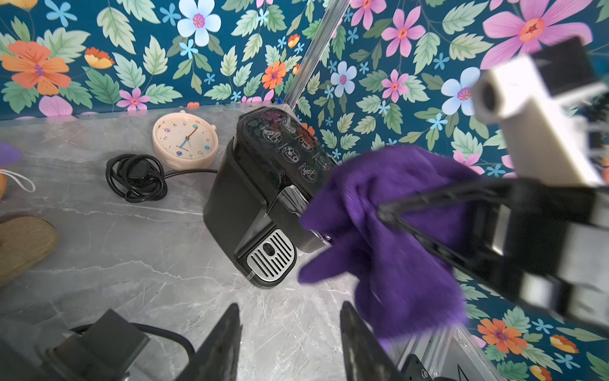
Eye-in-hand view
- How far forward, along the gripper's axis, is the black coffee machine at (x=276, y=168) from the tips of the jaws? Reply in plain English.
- The fingertips would come level with the black coffee machine at (x=276, y=168) after a forward move of 16.4cm.
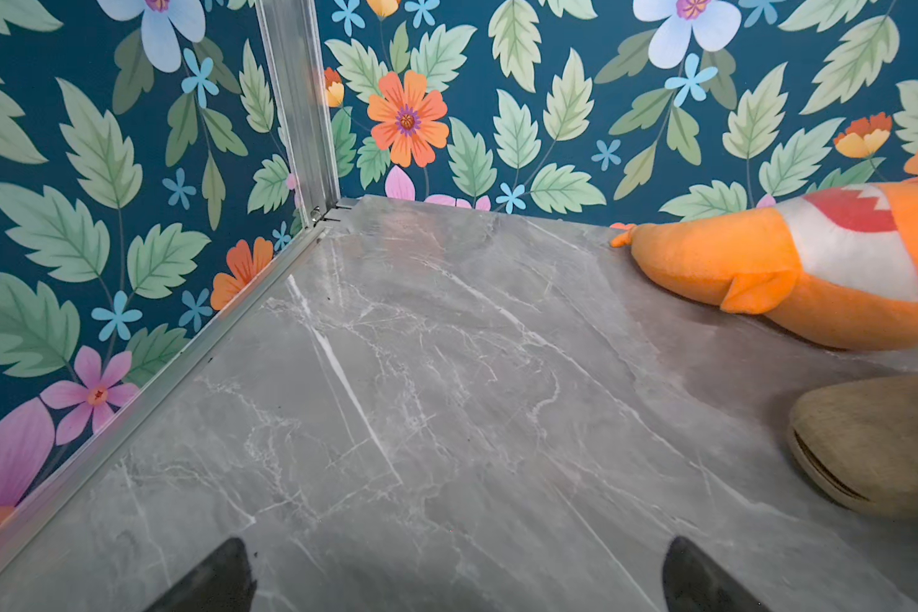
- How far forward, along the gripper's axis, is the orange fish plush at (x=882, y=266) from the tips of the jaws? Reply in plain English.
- The fingertips would come level with the orange fish plush at (x=882, y=266) after a forward move of 16.2cm.
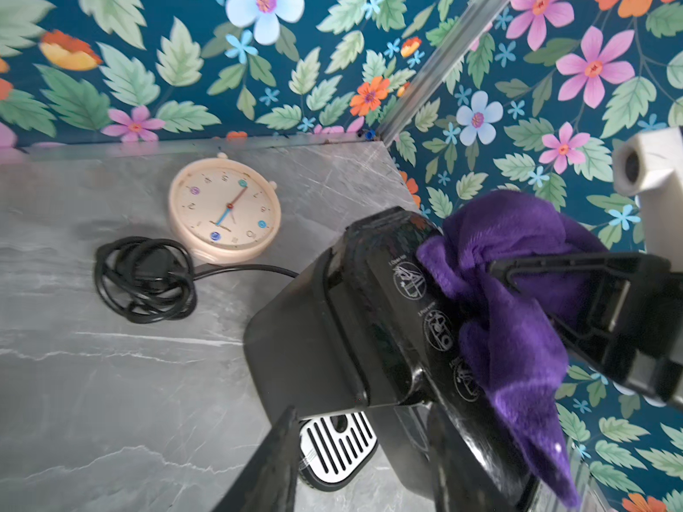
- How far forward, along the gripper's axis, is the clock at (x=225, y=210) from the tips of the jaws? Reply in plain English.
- The fingertips would come level with the clock at (x=225, y=210) after a forward move of 27.7cm.
